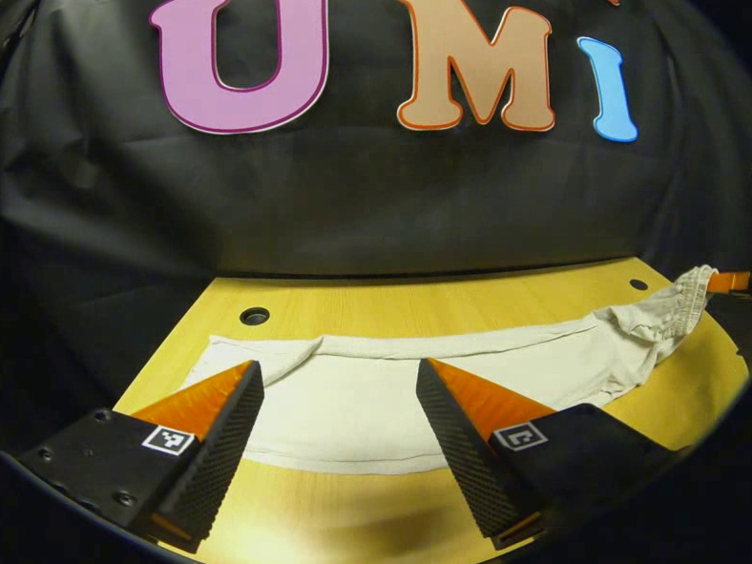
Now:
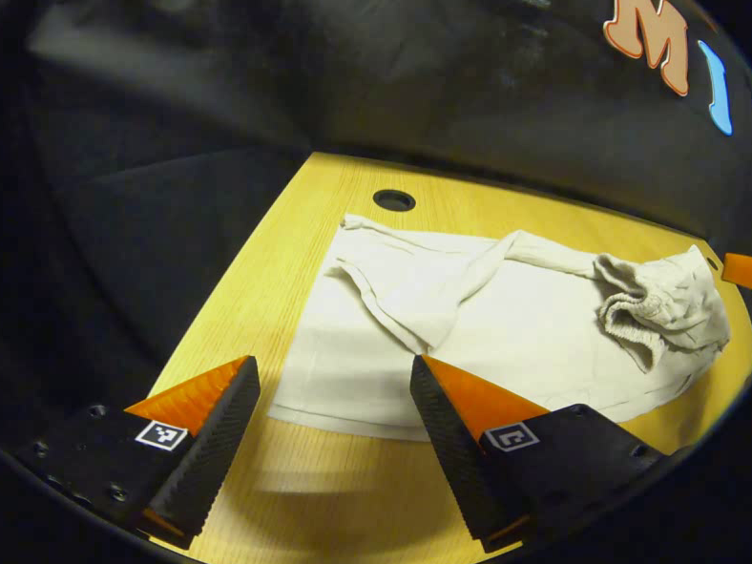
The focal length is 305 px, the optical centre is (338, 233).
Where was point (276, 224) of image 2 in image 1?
[173, 342]
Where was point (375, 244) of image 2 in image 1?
[231, 352]
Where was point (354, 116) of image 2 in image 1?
[226, 253]
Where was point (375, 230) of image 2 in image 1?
[228, 343]
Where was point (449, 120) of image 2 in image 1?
[292, 245]
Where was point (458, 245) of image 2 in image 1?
[281, 349]
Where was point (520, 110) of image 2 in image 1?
[347, 222]
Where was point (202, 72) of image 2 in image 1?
[120, 234]
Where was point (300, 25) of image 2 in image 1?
[168, 195]
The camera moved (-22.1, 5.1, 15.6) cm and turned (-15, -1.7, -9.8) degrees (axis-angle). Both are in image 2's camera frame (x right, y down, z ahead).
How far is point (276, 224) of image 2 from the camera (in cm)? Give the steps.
In image 1: (173, 342)
Lens distortion: too large to triangulate
Depth by eye ≈ 31.8 cm
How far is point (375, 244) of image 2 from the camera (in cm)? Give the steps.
In image 1: (231, 352)
Lens distortion: too large to triangulate
Depth by eye ≈ 29.3 cm
